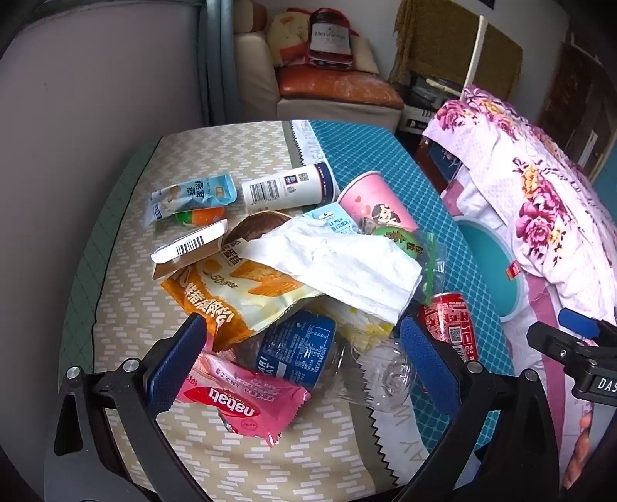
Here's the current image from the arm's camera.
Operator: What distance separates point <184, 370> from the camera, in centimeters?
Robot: 7.9 centimeters
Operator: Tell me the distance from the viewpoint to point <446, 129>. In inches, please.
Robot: 25.2 inches
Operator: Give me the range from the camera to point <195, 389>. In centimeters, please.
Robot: 14.7 centimeters
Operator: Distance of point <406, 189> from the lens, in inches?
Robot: 14.2 inches
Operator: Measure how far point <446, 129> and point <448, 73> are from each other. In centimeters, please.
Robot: 116.2 centimeters
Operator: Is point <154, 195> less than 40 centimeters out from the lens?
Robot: yep
